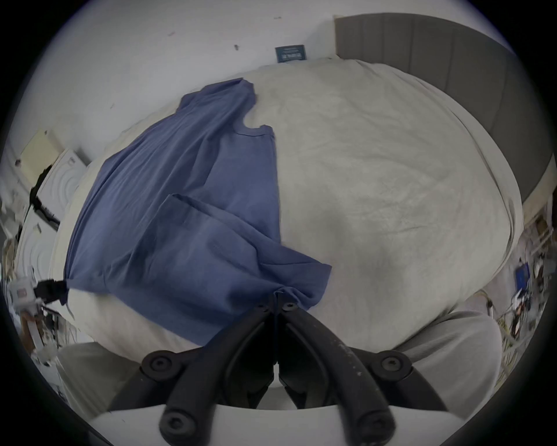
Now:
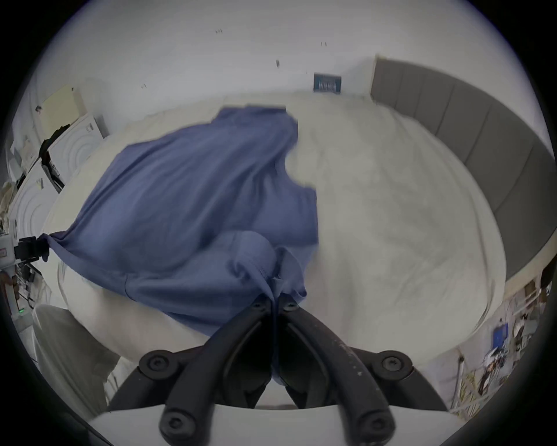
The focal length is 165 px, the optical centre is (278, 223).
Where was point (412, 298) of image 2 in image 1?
[419, 219]
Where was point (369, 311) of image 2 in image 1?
[362, 240]
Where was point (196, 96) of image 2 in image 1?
[164, 100]
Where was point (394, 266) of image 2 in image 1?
[383, 184]
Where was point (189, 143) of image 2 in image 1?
[157, 136]
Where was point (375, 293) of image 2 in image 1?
[365, 216]
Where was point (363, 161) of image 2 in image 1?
[328, 99]
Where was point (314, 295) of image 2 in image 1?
[283, 230]
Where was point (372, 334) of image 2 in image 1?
[376, 272]
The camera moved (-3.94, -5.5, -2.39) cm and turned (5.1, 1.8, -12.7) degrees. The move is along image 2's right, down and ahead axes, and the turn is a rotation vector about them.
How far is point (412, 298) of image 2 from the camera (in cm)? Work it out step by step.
In image 1: (419, 219)
Lens distortion: too large to triangulate
Depth by eye ≈ 13.9 cm
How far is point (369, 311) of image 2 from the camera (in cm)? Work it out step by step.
In image 1: (362, 240)
Lens distortion: too large to triangulate
Depth by eye ≈ 14.1 cm
